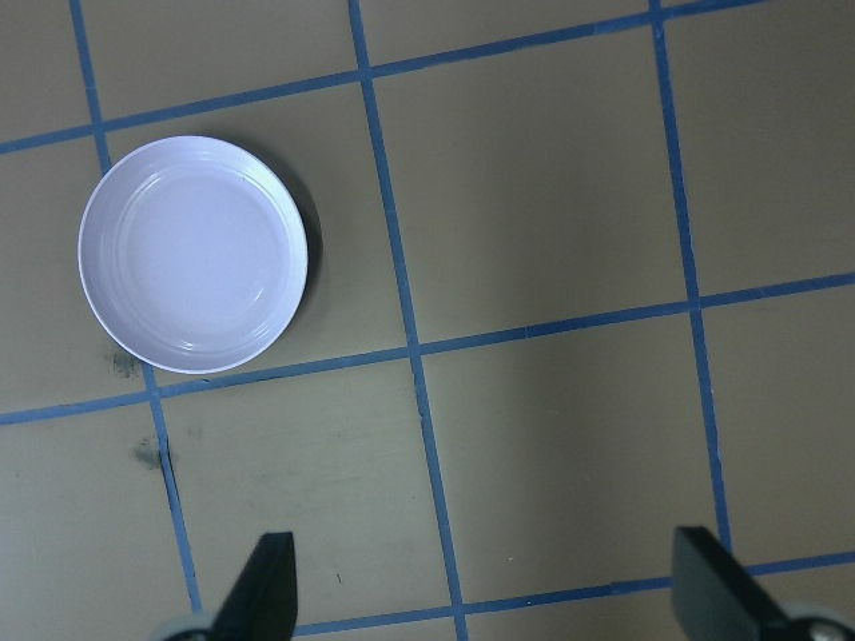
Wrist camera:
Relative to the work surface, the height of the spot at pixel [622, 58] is 0 mm.
